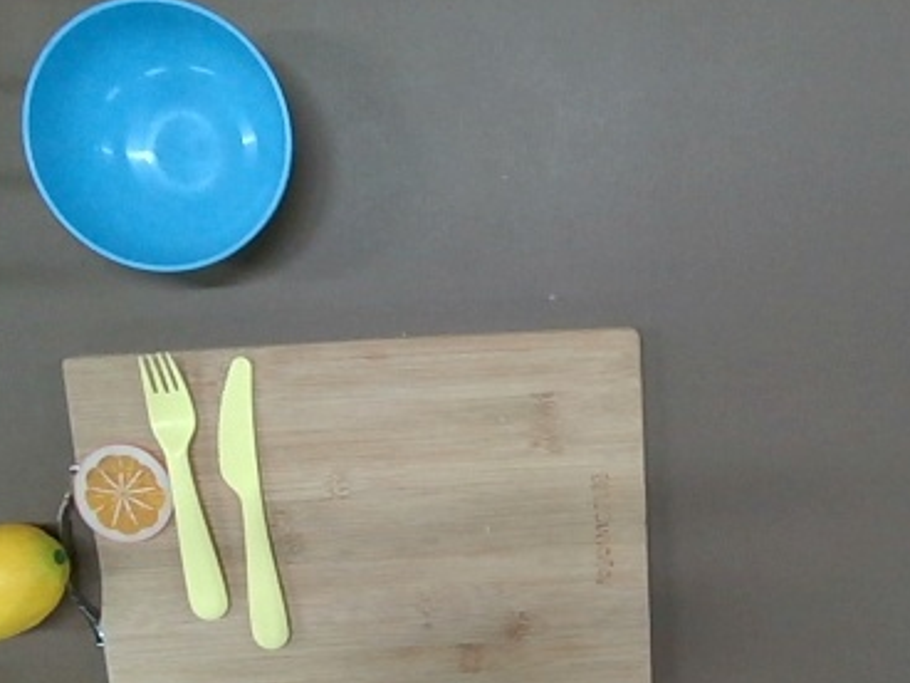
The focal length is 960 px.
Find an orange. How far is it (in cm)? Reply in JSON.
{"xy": [122, 483], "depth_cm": 55.5}
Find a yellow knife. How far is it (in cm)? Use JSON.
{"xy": [238, 424], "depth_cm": 55.3}
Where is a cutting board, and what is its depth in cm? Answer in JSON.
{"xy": [458, 483], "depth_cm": 56.7}
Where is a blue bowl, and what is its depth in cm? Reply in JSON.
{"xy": [154, 115], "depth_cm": 52.2}
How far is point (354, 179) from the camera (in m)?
0.545
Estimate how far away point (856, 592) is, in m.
0.599
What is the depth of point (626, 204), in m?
0.553
